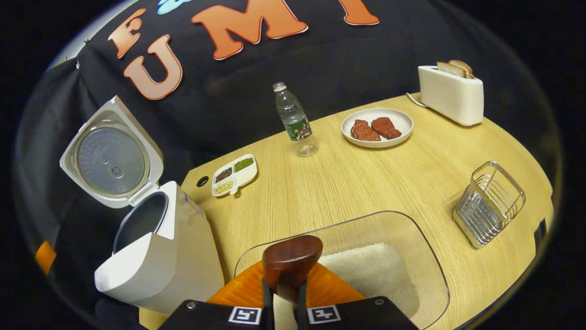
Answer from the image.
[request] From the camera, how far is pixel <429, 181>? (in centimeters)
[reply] 28.3
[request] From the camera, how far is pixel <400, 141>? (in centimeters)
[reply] 38.1
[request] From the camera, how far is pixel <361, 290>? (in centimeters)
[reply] 16.4
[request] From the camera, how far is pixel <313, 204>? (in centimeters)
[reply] 36.1
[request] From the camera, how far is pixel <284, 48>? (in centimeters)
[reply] 53.5
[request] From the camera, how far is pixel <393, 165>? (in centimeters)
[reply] 35.7
